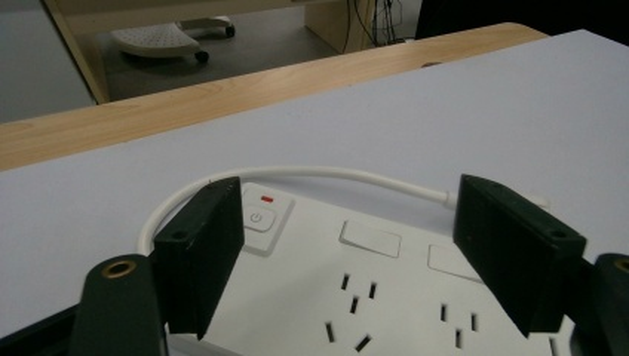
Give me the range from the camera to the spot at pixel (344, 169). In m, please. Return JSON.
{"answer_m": 0.200}

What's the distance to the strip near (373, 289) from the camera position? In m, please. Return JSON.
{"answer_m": 0.145}

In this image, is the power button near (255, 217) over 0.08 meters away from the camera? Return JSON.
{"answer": true}

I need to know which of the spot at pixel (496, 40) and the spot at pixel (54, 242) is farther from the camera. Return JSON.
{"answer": "spot at pixel (496, 40)"}

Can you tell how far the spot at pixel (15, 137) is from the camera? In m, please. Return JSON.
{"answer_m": 0.269}

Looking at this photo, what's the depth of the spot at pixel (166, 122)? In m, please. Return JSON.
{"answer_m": 0.294}

